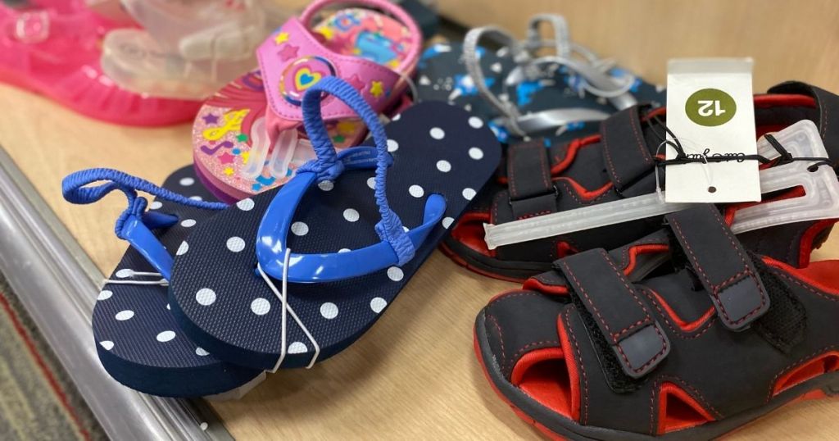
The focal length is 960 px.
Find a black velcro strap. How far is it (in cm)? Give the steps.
Pixel: (617, 310)
Edge pixels: (577, 255), (655, 365)
Size in pixels = √((655 - 577)² + (365 - 255)²) = 135 px
Actual size ≈ 5.7 cm
Distance from the camera = focal length · actual size / size in pixels = 960 · 5.7 / 135 = 40.5 cm
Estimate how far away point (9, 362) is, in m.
0.56
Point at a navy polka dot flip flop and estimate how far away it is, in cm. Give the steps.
Pixel: (330, 236)
Edge pixels: (197, 342), (479, 120)
Size in pixels = √((479 - 197)² + (342 - 120)²) = 359 px
Actual size ≈ 16.1 cm
Distance from the camera = focal length · actual size / size in pixels = 960 · 16.1 / 359 = 43.1 cm
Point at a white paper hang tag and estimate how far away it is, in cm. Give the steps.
Pixel: (711, 130)
Edge pixels: (708, 60), (714, 202)
Size in pixels = √((714 - 708)² + (202 - 60)²) = 142 px
Actual size ≈ 6.7 cm
Distance from the camera = focal length · actual size / size in pixels = 960 · 6.7 / 142 = 45.3 cm
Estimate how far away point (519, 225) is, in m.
0.47
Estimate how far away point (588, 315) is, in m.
0.41
